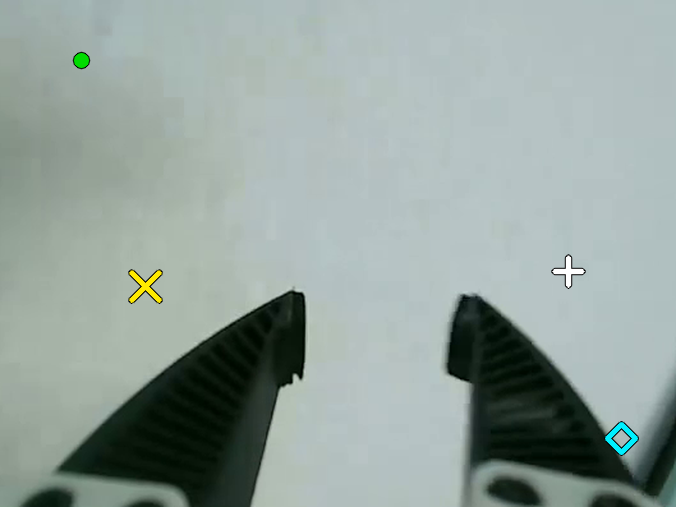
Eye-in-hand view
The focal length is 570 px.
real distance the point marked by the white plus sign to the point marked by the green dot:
0.22 m.
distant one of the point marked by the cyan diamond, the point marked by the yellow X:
The point marked by the cyan diamond.
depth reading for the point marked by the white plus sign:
0.27 m.
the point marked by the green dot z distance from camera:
0.19 m.
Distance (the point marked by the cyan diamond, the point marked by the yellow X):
0.27 m.
